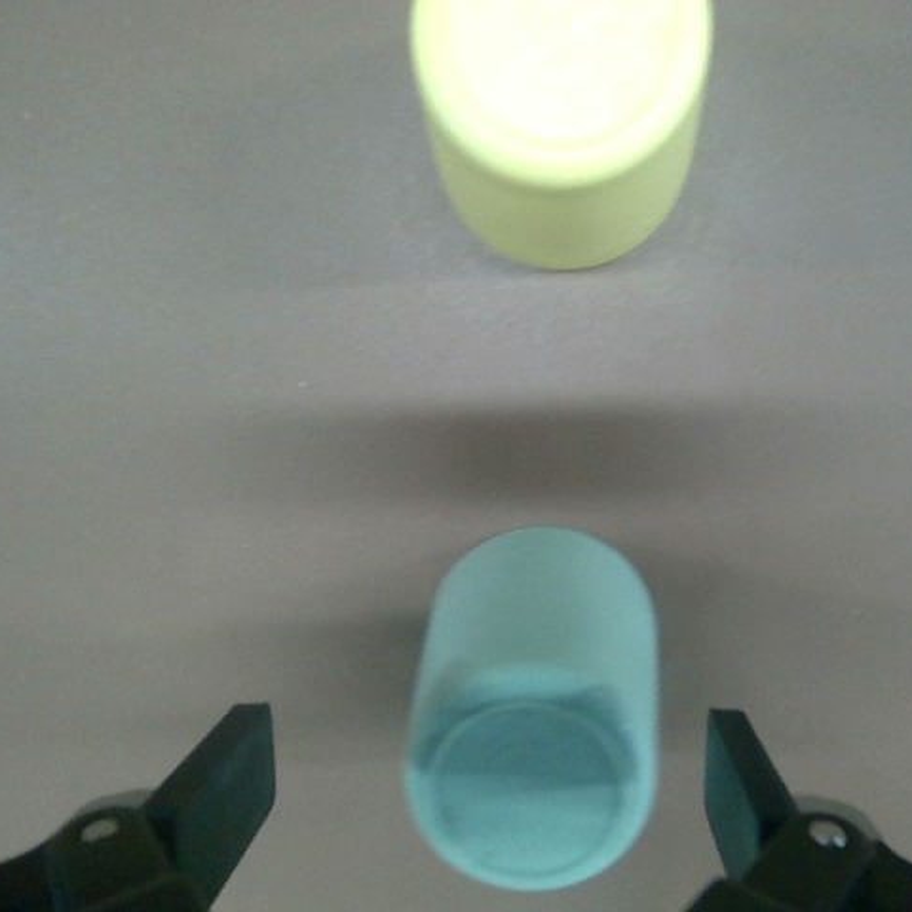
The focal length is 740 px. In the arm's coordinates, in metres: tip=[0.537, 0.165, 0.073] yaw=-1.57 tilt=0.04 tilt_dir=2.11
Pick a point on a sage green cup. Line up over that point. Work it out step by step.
Sage green cup: pixel (538, 732)
Where the gripper would land: (497, 726)
Error right in the picture: about 0.009 m
Error up in the picture: about 0.001 m
Picture right, in the arm's axes = (cos(yaw), sin(yaw)) = (cos(-1.57), sin(-1.57)) = (0.001, -1.000)
Picture up, in the arm's axes = (-sin(yaw), cos(yaw)) = (1.000, 0.001)
Move = error right * picture right + error up * picture up = 0.009 * (0.001, -1.000) + 0.001 * (1.000, 0.001) = (0.001, -0.009) m
Target = tip + move = (0.537, 0.165) + (0.001, -0.009) = (0.538, 0.156) m
Distance to move = sqrt(0.001^2 + (-0.009)^2) = 0.009 m
Lined up before the move (within 0.02 m)? 0.009 < 0.02, so yes
